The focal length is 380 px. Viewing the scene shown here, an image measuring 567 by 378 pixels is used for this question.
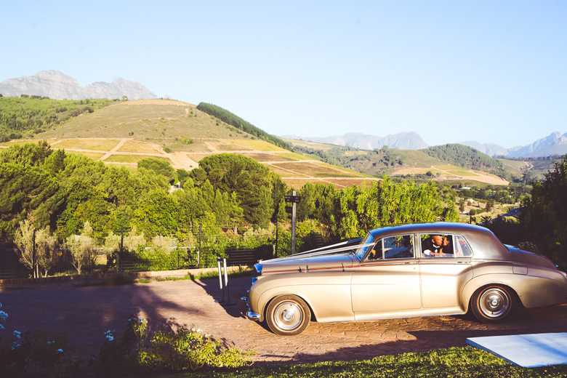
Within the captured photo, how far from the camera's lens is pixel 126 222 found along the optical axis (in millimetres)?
35938

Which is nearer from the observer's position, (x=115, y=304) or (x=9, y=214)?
(x=115, y=304)

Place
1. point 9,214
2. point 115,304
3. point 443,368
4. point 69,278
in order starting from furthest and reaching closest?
1. point 9,214
2. point 69,278
3. point 115,304
4. point 443,368

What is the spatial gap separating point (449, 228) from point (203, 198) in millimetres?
38360

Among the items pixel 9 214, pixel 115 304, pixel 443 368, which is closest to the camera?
pixel 443 368

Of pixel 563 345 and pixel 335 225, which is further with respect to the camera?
pixel 335 225

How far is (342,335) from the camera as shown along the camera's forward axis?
5.84 meters

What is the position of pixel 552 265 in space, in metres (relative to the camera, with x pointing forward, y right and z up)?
(6.02, 4.22, -1.21)

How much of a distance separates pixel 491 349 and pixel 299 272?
2713mm

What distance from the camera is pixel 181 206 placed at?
3027 centimetres

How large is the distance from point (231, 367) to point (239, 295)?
14.4ft

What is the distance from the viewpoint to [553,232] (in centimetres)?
934

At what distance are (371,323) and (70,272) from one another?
54.7 feet

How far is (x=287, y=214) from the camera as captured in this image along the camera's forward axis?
4375cm

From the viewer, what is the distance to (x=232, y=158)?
2266 inches

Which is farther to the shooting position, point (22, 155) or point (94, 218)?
point (22, 155)

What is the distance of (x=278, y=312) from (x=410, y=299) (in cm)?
199

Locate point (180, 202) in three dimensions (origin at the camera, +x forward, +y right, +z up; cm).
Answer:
(3538, -951, -124)

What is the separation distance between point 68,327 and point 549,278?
7.82 m

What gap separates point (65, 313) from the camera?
24.3ft

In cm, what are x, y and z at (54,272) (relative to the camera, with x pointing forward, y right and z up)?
(2064, -1234, -453)

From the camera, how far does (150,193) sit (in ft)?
137

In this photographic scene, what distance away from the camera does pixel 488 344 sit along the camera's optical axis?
436 cm
